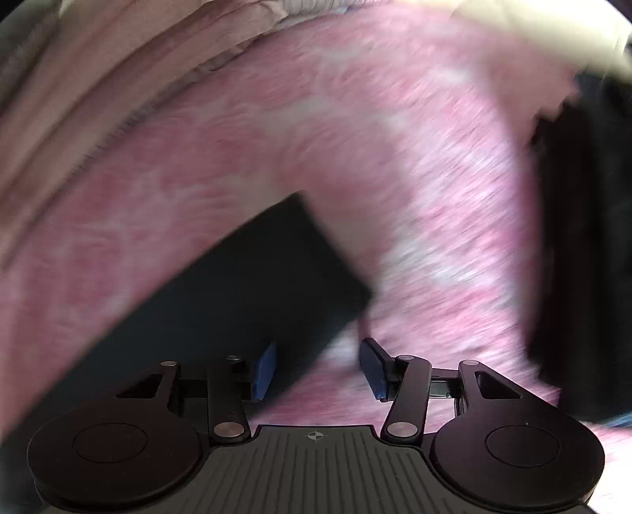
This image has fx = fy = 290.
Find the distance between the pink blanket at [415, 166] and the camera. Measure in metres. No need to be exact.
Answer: 0.20 metres.
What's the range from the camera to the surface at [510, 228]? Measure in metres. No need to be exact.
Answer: 0.16 metres.
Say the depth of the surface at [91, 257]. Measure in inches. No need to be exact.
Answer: 10 inches.
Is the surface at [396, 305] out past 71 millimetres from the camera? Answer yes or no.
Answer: Yes.
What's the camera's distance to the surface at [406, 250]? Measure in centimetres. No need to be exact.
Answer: 17 centimetres.
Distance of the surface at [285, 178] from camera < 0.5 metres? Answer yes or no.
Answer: Yes.
